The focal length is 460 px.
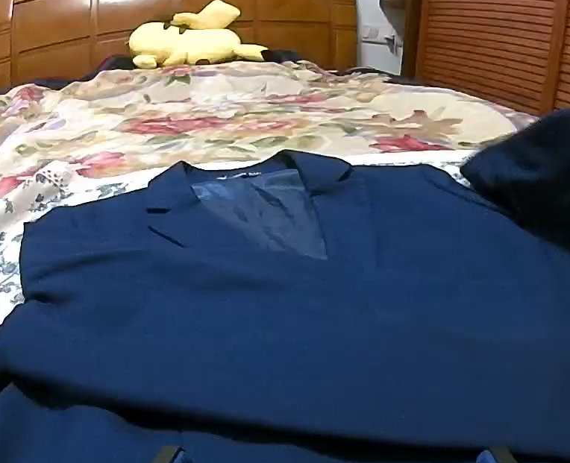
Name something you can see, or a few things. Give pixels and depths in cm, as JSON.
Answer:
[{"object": "yellow plush toy", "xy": [192, 33], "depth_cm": 145.1}]

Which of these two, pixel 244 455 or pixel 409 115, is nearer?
pixel 244 455

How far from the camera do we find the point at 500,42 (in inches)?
44.07

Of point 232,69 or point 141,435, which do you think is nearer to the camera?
point 141,435

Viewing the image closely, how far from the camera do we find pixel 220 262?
0.298m

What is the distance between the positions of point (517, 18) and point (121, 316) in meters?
1.238

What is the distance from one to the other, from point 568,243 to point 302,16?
1.565 m

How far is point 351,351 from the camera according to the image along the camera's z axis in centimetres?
20.8

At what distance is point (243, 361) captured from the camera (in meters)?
0.202

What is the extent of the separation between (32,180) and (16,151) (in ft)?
1.100

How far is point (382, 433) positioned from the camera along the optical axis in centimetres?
16.0

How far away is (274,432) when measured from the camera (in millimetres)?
168

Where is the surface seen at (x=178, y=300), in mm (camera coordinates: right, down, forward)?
(-61, 37, 255)

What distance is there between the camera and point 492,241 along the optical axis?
1.075 ft

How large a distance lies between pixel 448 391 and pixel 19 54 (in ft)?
5.452

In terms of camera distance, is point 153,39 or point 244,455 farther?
point 153,39

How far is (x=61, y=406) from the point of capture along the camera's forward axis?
0.601 ft

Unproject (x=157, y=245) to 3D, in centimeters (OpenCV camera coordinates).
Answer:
(-9.4, 0.8, 33.0)
